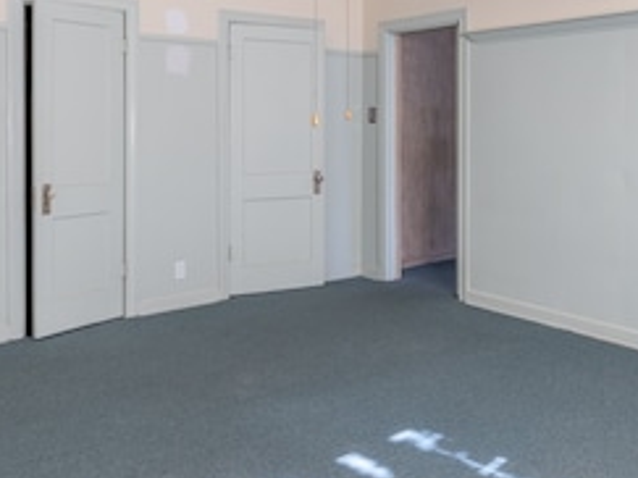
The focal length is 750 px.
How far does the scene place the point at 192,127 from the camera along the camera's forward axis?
5.31m

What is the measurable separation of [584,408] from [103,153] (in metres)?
3.26

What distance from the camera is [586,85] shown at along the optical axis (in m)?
4.29

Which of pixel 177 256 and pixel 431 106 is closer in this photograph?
pixel 177 256

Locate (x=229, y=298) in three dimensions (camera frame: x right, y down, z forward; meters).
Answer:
(-0.62, 0.39, 5.66)

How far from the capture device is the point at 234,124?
18.0 ft

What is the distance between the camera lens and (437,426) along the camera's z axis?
10.9ft

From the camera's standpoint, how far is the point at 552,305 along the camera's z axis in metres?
4.74

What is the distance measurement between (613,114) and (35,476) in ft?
11.0

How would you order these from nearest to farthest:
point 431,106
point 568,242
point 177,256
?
point 568,242 < point 177,256 < point 431,106

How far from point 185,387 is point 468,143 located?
2499mm

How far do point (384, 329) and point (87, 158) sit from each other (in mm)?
2148

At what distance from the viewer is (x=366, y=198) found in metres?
6.21

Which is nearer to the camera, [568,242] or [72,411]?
[72,411]

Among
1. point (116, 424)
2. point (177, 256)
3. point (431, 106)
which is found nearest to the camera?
point (116, 424)

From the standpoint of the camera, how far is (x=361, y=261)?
20.8ft

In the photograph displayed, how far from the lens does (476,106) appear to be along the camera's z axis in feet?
16.6

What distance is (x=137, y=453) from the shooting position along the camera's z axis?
10.5 feet

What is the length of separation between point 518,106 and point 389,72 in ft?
4.60

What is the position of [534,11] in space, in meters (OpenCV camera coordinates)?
(1.39, -1.46, 4.56)

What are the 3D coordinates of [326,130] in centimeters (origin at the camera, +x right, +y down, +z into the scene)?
(8, -89, 598)

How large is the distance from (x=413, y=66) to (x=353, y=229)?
4.86 ft

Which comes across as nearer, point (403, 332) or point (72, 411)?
point (72, 411)
